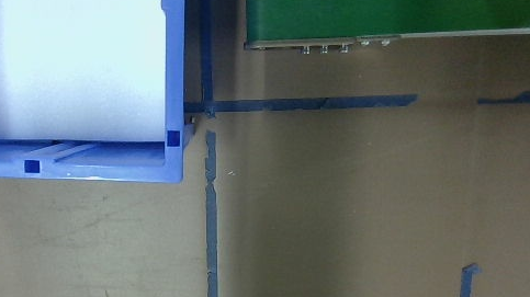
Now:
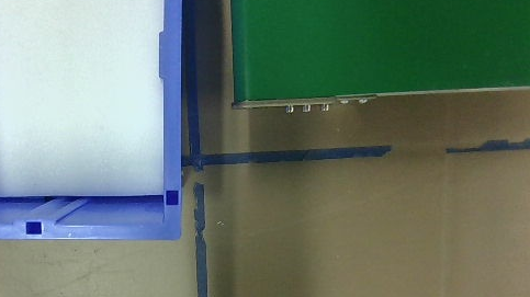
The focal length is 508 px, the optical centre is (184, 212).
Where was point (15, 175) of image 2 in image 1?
[23, 118]
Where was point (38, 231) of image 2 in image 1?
[37, 170]
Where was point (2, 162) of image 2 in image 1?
[9, 104]
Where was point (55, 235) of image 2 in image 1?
[54, 174]
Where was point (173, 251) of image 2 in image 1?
[182, 201]
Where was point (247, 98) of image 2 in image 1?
[260, 37]
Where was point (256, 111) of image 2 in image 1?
[271, 53]
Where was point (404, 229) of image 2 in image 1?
[426, 184]
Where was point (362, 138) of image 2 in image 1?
[386, 86]
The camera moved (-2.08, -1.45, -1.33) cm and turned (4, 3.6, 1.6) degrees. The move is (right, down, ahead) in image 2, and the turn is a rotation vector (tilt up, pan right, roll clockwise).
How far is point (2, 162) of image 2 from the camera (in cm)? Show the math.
Match in image 1: (9, 104)
Lens distortion: small
Without the rotation = (9, 104) rotated by (-4, -3.6, -1.6) degrees = (-28, 144)
Disparity in x = -28 - 2 = -30 px
Pixels from centre = -28 - 184 = -212 px
Depth = (focal length × move right - pixels from centre × move ahead) / disparity = (508 × (-2.08) - (-212) × (-1.33)) / (-30) = (-1056.64 - 281.96) / (-30) = -1338.6 / (-30) = 44.6 cm
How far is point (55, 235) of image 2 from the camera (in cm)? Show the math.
Match in image 1: (54, 174)
Lens distortion: small
Without the rotation = (54, 174) rotated by (-4, -3.6, -1.6) degrees = (19, 213)
Disparity in x = 19 - 55 = -36 px
Pixels from centre = 19 - 184 = -165 px
Depth = (focal length × move right - pixels from centre × move ahead) / disparity = (508 × (-2.08) - (-165) × (-1.33)) / (-36) = (-1056.64 - 219.45) / (-36) = -1276.09 / (-36) = 35.4 cm
